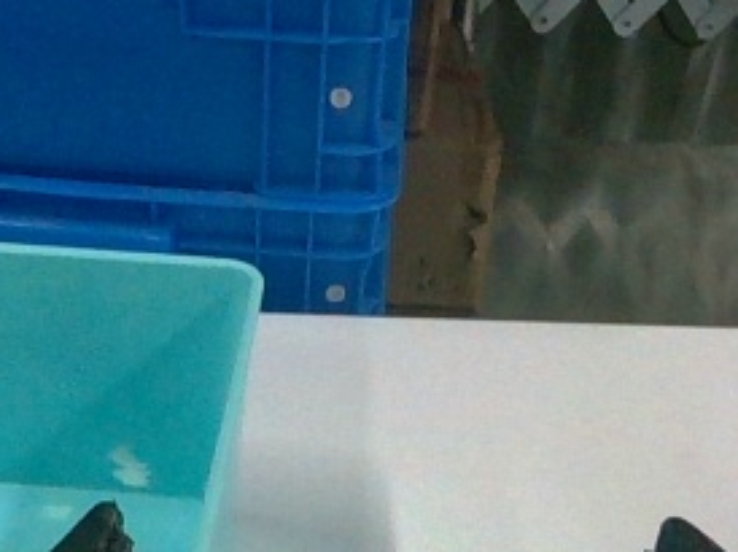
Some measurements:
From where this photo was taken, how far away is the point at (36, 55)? That's 50.7 centimeters.
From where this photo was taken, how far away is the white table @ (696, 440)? That's 47.2 centimeters.
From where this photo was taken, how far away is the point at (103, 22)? That's 49.8 centimeters.
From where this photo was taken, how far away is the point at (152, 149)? That's 53.0 centimeters.
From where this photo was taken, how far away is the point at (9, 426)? That's 38.6 centimeters.
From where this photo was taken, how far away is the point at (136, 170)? That's 53.6 centimeters.
